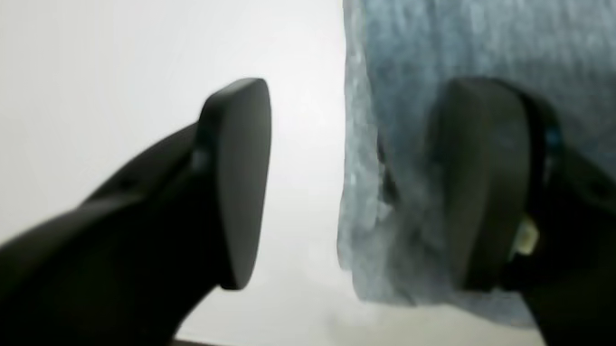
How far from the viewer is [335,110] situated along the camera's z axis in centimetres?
16.9

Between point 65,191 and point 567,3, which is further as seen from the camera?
point 65,191

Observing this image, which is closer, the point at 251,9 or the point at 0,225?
the point at 251,9

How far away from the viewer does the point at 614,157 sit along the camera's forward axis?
0.121 m

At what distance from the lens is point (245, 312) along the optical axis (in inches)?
8.23

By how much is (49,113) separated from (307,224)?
12.4 cm

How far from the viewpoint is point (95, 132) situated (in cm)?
21.7

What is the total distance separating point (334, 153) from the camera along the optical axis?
17.4 cm

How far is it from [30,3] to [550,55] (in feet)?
0.668

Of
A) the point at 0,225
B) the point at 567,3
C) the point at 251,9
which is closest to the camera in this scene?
the point at 567,3

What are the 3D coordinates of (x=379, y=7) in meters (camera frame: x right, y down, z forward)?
(0.020, -0.047, 0.135)

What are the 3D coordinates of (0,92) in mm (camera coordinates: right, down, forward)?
(-133, -36, 234)

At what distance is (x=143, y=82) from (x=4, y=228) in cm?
11.2

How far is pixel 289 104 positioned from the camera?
17.6 cm

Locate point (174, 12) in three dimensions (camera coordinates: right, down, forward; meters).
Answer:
(-0.048, -0.060, 0.186)

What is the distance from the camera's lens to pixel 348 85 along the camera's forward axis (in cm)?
16.2

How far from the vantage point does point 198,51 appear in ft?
0.609

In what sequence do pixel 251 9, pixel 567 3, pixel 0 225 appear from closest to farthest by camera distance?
pixel 567 3, pixel 251 9, pixel 0 225

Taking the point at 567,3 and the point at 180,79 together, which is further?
the point at 180,79

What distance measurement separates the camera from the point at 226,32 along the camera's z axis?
0.587 feet

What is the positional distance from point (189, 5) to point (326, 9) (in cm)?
5.4

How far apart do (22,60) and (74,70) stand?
1.14 inches
